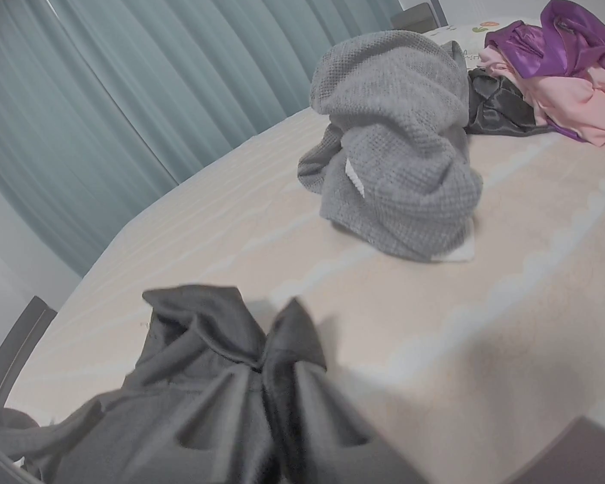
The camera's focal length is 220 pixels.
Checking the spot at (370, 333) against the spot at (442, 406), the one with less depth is the spot at (442, 406).
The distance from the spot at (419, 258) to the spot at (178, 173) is 148 cm.
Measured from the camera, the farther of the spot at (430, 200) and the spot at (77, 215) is the spot at (77, 215).
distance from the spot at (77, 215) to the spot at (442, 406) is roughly 218 cm
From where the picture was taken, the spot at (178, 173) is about 124 cm away.
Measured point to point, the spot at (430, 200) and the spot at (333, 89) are 14 cm apart.
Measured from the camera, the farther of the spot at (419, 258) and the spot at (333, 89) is the spot at (333, 89).
